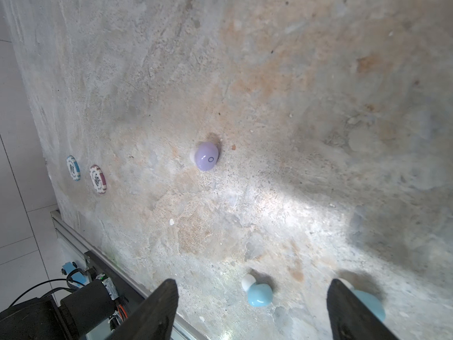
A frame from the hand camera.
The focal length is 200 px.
Question: How far left or right, up or down, and forward or back must the fingertips move to reach the lilac earbud seen at (207, 159)?
1. left by 0.029m, down by 0.034m, forward by 0.072m
2. left by 0.029m, up by 0.034m, forward by 0.072m
3. right by 0.029m, up by 0.034m, forward by 0.072m
4. right by 0.029m, down by 0.034m, forward by 0.072m
Answer: 2

